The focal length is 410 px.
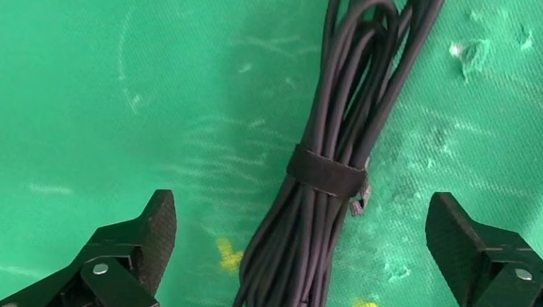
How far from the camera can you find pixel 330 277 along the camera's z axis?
0.164 metres

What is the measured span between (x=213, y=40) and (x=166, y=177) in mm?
62

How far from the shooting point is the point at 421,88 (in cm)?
16.8

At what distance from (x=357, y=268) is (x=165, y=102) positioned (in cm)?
11.0

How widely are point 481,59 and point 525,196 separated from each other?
0.197ft

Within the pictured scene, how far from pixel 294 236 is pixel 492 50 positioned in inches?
4.26

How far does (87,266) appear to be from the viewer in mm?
107

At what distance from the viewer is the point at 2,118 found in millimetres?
183

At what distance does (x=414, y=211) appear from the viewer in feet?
0.567

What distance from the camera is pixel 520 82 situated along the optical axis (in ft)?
0.538

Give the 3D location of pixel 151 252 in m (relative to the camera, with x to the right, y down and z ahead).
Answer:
(-0.038, 0.031, 0.128)

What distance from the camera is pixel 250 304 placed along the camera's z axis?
6.61 inches

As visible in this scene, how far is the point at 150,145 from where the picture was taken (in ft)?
0.586

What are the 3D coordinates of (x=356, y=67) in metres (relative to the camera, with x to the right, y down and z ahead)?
(0.031, -0.031, 0.150)

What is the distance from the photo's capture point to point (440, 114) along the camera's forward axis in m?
0.168

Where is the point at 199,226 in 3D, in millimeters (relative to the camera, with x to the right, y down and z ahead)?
(-32, 33, 181)

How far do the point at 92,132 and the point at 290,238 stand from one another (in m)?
0.098

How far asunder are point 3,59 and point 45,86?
0.070 feet
